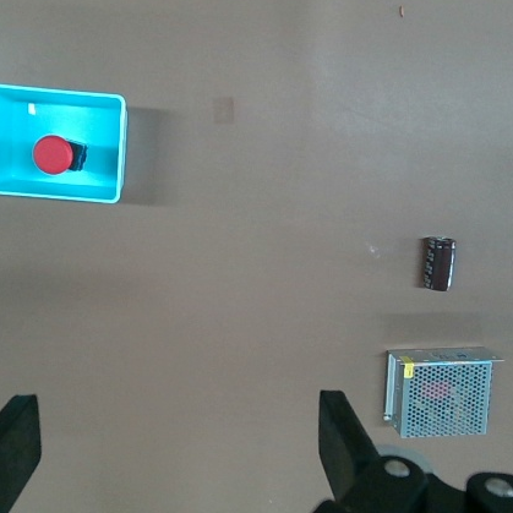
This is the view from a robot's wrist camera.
Prompt: Estimate the camera's range to the red button. Use inches. Tell me briefly.
Response: The red button sits about 18.4 in away.

Prompt: I'm curious how wide the red button is. Use inches. Tell me briefly.
Response: Just about 1.5 in.

